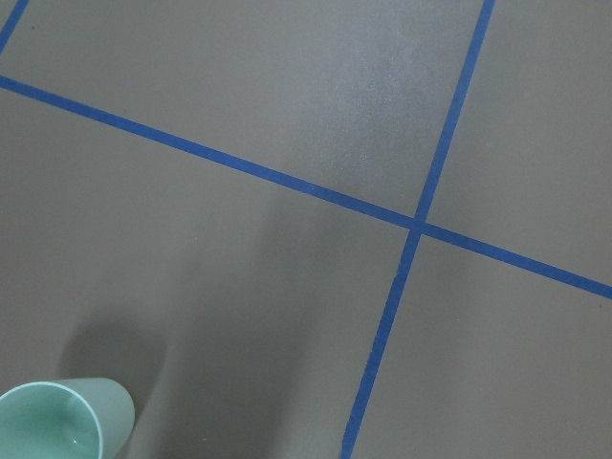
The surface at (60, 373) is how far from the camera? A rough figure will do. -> Somewhere near 14 inches.
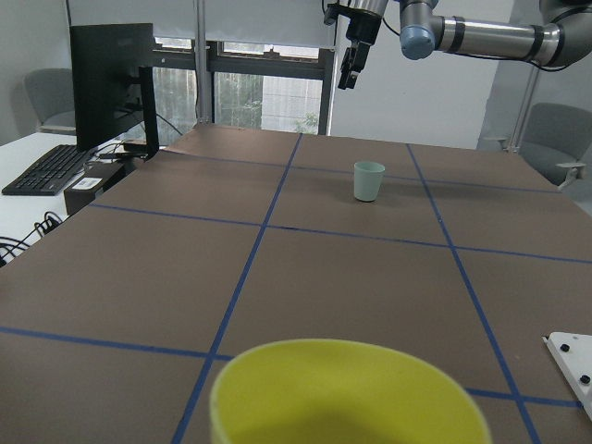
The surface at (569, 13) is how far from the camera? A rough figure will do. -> Somewhere near 37 inches.
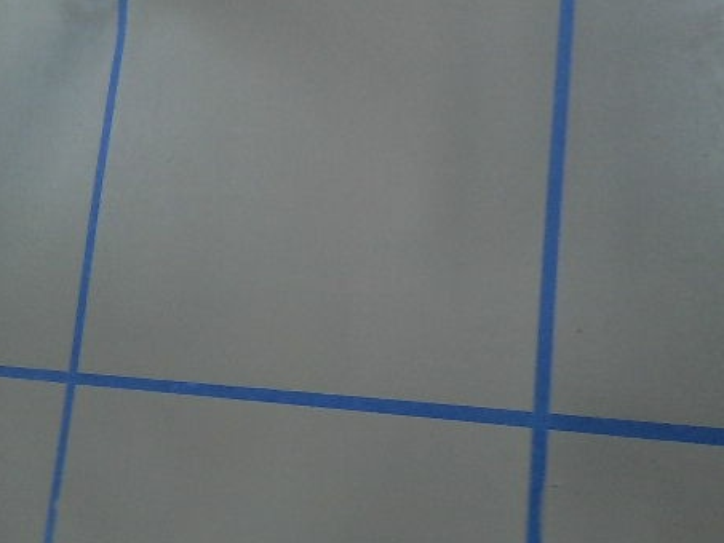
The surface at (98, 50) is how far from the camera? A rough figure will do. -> Somewhere near 25 inches.
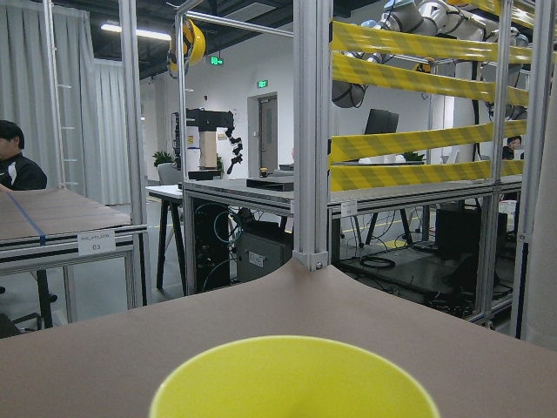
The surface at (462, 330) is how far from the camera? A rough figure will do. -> Somewhere near 14 inches.
